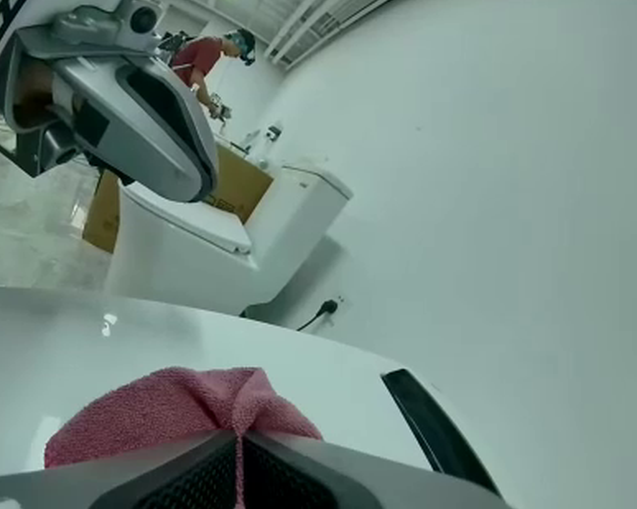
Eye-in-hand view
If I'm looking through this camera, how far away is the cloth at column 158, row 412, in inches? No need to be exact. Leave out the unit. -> 3
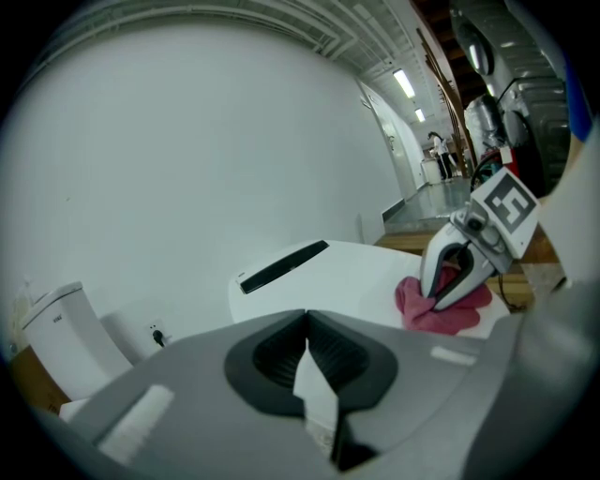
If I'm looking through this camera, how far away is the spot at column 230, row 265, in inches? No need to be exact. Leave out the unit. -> 20
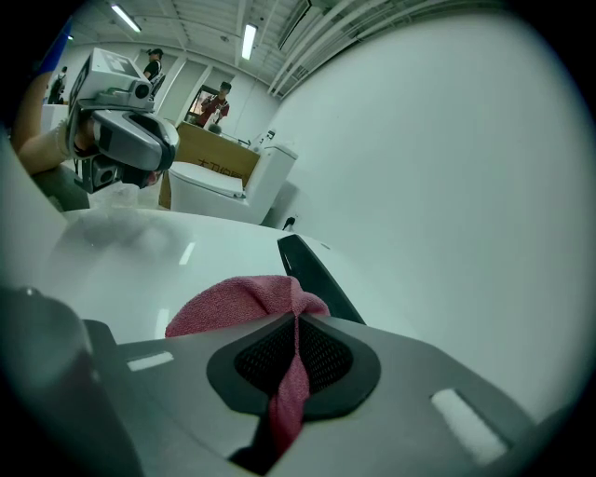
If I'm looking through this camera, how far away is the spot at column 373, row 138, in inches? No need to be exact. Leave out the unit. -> 17
